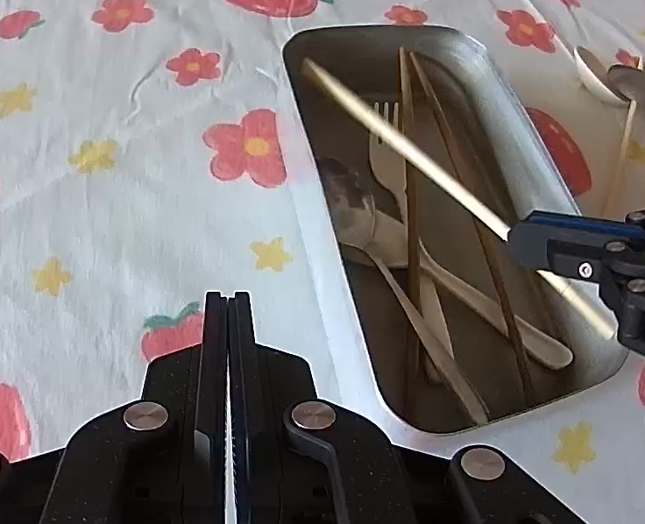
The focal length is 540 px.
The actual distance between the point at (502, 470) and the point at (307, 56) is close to 24.3 cm.
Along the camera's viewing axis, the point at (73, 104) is 28.4 cm out.
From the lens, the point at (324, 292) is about 24.2 cm away.
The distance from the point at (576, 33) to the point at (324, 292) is 34.2 cm.
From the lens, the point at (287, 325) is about 24.4 cm away.
